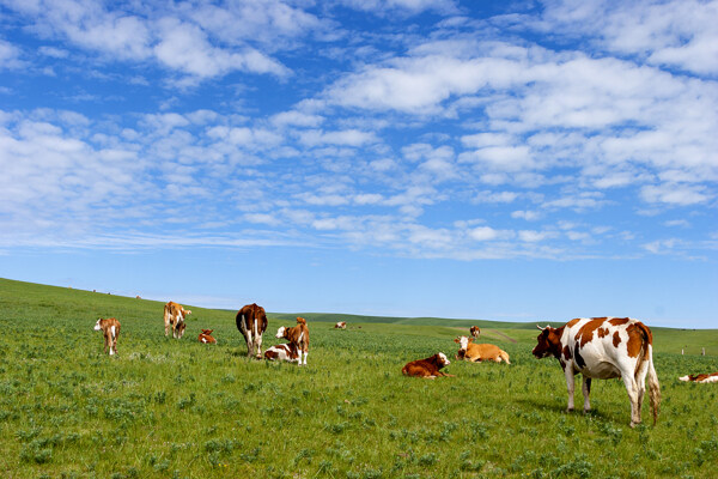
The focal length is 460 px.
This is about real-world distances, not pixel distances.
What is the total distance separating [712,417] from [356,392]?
10742 mm

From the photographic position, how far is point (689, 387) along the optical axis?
2030 cm

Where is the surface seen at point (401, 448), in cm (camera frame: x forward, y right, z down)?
(1013, 94, 460)

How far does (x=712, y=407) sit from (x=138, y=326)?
136 feet

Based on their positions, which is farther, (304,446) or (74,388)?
(74,388)

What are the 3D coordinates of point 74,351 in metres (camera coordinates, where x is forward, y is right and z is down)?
(21.47, -13.25, 5.22)

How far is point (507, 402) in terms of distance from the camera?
1455 centimetres

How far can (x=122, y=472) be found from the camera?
8430 millimetres

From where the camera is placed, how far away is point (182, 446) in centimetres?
960

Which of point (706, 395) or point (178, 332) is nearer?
point (706, 395)

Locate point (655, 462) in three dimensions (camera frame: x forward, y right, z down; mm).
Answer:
(9609, 6182, 4658)

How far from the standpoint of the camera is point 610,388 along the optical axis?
1797cm

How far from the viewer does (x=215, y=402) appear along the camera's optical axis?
12.6m

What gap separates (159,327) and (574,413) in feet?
125

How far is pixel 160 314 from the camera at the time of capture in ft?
215

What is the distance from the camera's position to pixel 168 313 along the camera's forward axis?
32094 millimetres

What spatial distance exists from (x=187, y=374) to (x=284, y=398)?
4.96 m

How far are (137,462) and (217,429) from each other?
88.0 inches

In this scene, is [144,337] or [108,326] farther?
[144,337]

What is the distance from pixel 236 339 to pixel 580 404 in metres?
23.7

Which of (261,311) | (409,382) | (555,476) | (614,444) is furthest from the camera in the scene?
(261,311)

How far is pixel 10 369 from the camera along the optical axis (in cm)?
1656

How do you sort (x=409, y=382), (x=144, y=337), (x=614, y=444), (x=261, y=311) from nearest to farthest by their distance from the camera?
1. (x=614, y=444)
2. (x=409, y=382)
3. (x=261, y=311)
4. (x=144, y=337)
